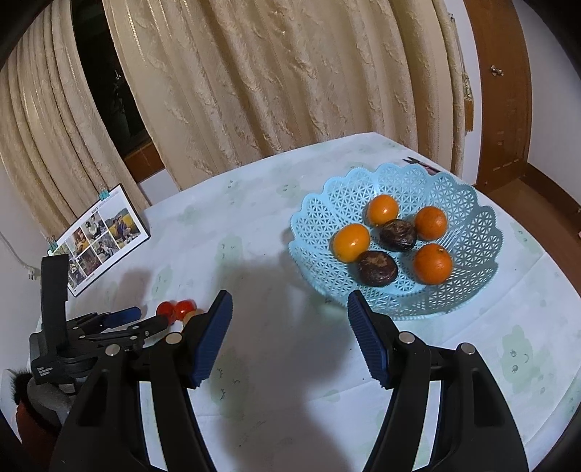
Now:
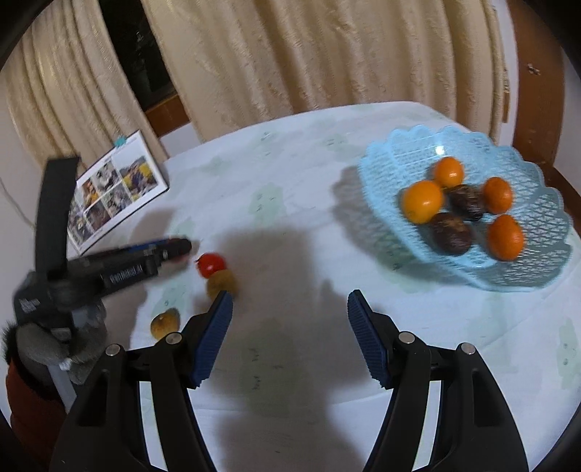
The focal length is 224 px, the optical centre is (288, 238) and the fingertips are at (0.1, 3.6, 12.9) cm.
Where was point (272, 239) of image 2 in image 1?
[232, 284]
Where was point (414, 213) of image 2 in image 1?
[341, 255]
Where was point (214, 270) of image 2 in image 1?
[187, 312]
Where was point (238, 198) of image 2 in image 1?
[206, 247]
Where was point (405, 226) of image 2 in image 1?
[334, 266]
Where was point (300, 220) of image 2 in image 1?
[254, 266]
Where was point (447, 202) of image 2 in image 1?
[378, 237]
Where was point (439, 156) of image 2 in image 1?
[375, 194]
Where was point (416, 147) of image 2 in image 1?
[353, 190]
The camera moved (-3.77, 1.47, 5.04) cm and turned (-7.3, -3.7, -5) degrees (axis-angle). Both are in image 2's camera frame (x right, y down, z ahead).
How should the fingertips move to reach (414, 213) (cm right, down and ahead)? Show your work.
Same point in image 1: (341, 255)
Lens distortion: too large to triangulate
Depth ~ 16.5 cm
Right of the camera ~ 10.5 cm
Down from the camera ~ -2.0 cm
Offset = (right, down, depth) - fingertips = (10.5, -2.0, 16.5) - (0.1, 3.6, 12.9) = (10.4, -5.6, 3.6) cm
Would the fingertips close on that exact spot? no
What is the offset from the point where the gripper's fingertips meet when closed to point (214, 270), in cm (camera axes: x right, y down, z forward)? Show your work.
Same point in image 1: (187, 312)
Lens distortion: too large to triangulate
Depth ~ 19.3 cm
Right of the camera ~ -6.6 cm
Down from the camera ~ 2.9 cm
Offset = (right, down, depth) - fingertips = (-6.6, 2.9, 19.3) - (0.1, 3.6, 12.9) = (-6.7, -0.7, 6.4) cm
Would the fingertips close on that exact spot? no
